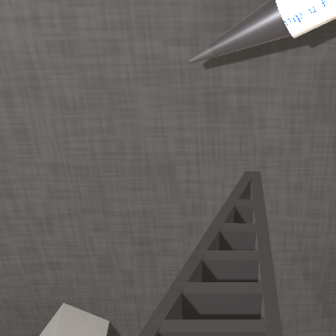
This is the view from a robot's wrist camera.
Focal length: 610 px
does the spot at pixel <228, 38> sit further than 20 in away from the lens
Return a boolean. False
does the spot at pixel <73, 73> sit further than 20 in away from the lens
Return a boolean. False
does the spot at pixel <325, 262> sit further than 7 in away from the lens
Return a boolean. True
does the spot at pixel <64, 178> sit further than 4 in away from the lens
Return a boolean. True
